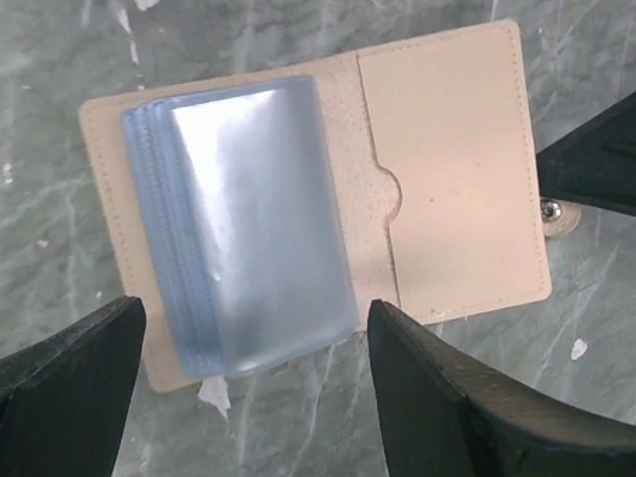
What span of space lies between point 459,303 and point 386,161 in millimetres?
61

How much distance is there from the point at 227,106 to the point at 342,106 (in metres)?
0.05

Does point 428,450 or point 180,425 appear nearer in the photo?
point 428,450

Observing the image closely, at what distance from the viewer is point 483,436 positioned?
0.263ft

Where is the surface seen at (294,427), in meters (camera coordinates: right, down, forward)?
(-0.009, 0.075, 0.218)

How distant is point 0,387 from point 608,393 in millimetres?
286

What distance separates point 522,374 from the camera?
10.26 inches

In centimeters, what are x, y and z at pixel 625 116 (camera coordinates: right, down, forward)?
(11.2, -4.5, 20.9)

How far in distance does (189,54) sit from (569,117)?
0.17 m

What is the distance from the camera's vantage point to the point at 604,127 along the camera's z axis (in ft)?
0.70

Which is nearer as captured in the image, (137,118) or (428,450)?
(428,450)

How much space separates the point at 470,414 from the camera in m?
0.09

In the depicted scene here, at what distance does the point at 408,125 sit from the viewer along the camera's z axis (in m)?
0.20

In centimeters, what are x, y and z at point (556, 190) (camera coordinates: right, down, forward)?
(9.5, -1.9, 22.9)

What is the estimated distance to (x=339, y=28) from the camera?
0.689 feet

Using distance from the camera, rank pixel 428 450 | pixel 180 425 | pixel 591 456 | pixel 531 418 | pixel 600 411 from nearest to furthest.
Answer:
pixel 591 456, pixel 531 418, pixel 428 450, pixel 180 425, pixel 600 411

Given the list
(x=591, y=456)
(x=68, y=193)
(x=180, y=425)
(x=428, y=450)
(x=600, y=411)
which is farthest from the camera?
(x=600, y=411)

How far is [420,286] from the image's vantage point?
0.689ft

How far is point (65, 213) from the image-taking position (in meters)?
0.18

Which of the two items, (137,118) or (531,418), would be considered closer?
(531,418)

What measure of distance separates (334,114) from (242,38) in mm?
42

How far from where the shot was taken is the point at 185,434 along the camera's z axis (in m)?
0.20

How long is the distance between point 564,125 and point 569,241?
53 mm
